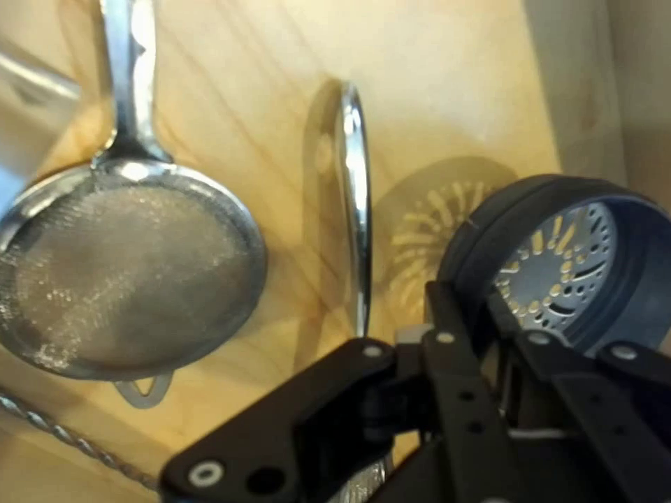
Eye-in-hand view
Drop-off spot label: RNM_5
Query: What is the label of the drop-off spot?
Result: The drop-off spot is labelled RNM_5.
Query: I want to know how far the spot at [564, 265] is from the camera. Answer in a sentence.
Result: The z-distance from the camera to the spot at [564, 265] is 0.183 m.
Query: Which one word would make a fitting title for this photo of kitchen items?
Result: Utensils
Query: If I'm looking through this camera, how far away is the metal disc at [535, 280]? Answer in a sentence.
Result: In this image, the depth of the metal disc at [535, 280] is roughly 0.181 m.
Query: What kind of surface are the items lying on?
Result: They are lying on a pale, yellowish surface that looks like wood.
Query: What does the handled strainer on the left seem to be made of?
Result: It seems to be made of shiny metal with a fine metal mesh.
